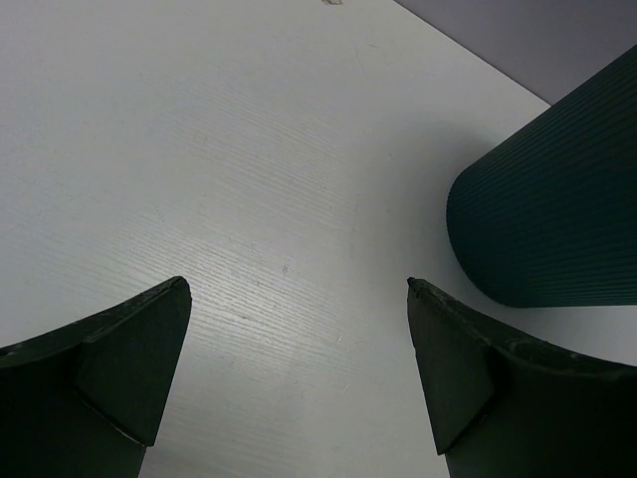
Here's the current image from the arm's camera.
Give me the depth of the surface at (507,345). 8.2 centimeters
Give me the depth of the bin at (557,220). 28.0 centimeters
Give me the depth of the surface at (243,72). 35.6 centimeters
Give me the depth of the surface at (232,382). 28.3 centimeters
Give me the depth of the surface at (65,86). 29.5 centimeters
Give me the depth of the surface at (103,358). 8.9 centimeters
